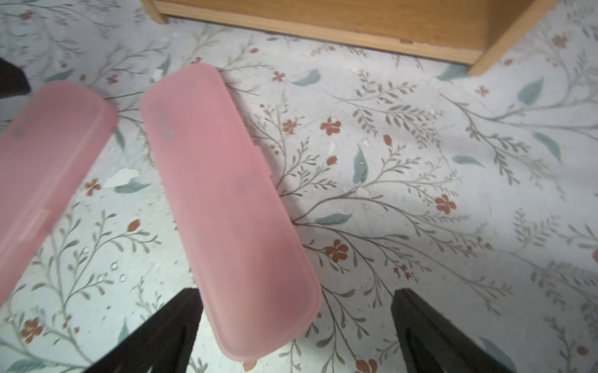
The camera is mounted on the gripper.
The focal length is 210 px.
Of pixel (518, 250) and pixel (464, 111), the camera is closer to pixel (518, 250).
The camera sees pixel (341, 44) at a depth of 20.6 centimetres.
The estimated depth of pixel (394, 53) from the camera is 20.0 centimetres.
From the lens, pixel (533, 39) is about 19.3 centimetres away.
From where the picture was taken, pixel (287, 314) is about 14.3 centimetres away.
